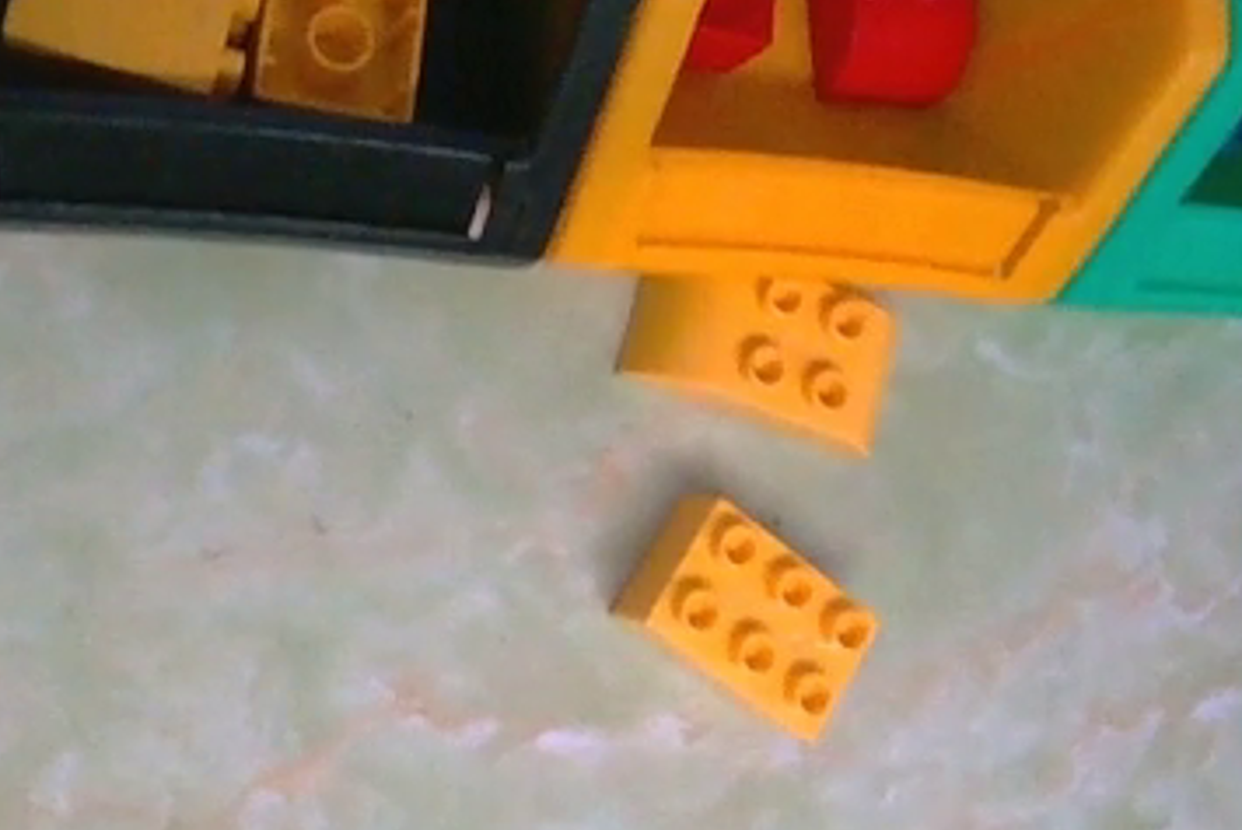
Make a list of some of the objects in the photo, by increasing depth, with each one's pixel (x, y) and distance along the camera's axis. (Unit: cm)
- yellow toy brick: [715, 586]; 29.0 cm
- yellow toy brick: [806, 355]; 30.0 cm

